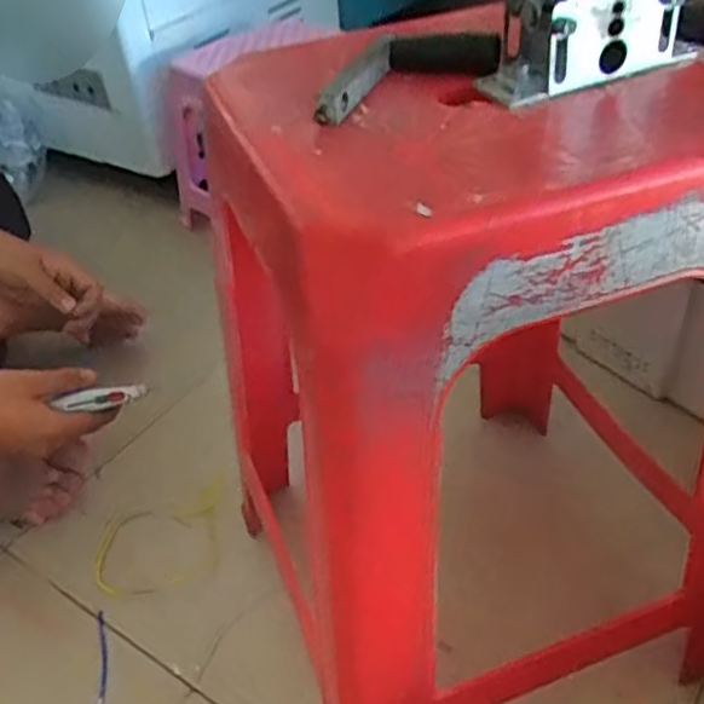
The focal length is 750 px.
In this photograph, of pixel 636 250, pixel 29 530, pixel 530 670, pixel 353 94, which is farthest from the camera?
pixel 29 530

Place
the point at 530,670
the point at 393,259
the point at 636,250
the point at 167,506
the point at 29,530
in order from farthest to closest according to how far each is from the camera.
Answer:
the point at 167,506
the point at 29,530
the point at 530,670
the point at 636,250
the point at 393,259

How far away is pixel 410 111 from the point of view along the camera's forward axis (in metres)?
0.382

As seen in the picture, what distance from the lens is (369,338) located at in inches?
12.21

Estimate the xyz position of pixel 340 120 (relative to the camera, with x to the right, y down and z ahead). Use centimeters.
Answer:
(-0.6, -11.7, 37.9)

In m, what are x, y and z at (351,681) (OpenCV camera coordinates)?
(0.000, 0.190, 0.435)

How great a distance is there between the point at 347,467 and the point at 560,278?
0.127 meters

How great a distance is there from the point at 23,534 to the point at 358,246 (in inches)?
23.24

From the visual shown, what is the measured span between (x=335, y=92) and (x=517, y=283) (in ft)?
0.451

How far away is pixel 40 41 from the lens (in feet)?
3.703

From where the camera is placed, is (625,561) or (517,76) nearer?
(517,76)

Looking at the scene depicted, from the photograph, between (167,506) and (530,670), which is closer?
(530,670)

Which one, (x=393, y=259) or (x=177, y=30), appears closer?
(x=393, y=259)

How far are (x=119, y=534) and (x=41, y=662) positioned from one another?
13.4 cm

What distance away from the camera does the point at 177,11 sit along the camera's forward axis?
3.509 feet

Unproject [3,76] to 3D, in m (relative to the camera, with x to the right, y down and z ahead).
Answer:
(-0.551, -0.435, 1.189)

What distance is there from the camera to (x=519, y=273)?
0.317 metres

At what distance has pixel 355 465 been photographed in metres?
0.344

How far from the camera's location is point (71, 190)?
1.205m

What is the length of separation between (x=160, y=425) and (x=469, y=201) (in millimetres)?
738

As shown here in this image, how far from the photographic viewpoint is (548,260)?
319 millimetres

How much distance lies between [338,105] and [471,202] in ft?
0.359

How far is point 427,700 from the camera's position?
0.463 meters
